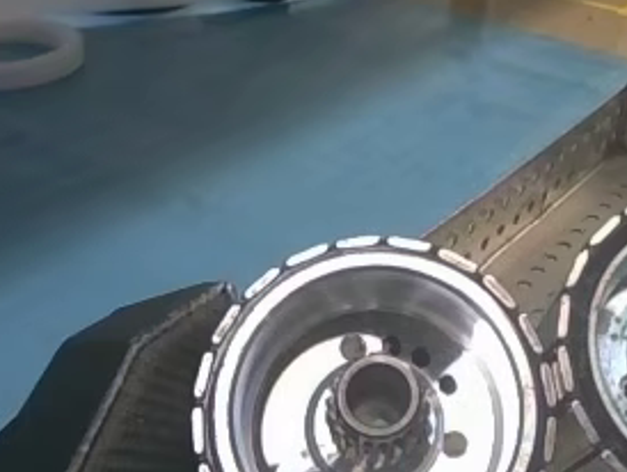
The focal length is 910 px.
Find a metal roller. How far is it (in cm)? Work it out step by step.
Position in the image: (378, 390)
Opposite edges: (193, 420), (554, 420)
Size in pixels = 554 - 193 = 361 px
True size ~ 3.4 cm
Distance from the camera = focal length * true size / size in pixels = 910 * 3.4 / 361 = 8.6 cm
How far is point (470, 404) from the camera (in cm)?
9.0
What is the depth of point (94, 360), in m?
0.080
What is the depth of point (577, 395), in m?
0.088
